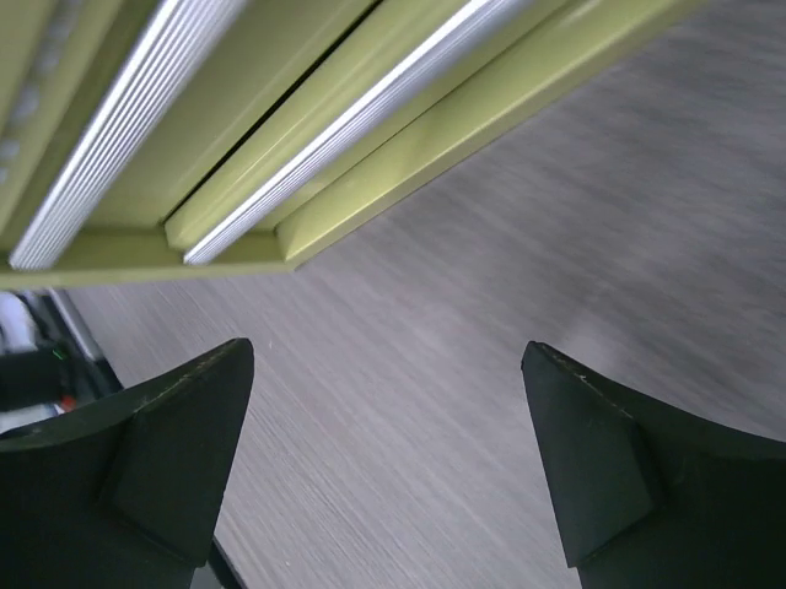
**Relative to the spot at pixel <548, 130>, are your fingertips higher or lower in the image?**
The fingertips are lower in the image.

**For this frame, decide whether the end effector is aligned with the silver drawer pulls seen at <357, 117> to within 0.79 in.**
no

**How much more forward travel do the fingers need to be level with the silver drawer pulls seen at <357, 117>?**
2.4 in from the fingertips.

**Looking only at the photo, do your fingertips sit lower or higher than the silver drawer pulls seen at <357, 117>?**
In the photo, the fingertips appear lower than the silver drawer pulls seen at <357, 117>.

